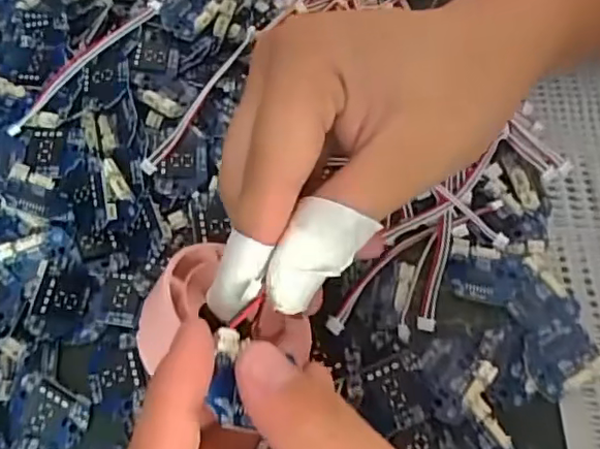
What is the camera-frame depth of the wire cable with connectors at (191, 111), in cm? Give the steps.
Edges: (256, 34), (144, 173)
Physical size across the view ≈ 7.8 cm
Apparent size = √((256 - 144)² + (173 - 34)²) = 179 px
Focal length ≈ 590 px
Distance = focal length · physical size / apparent size = 590 · 7.8 / 179 = 25.7 cm
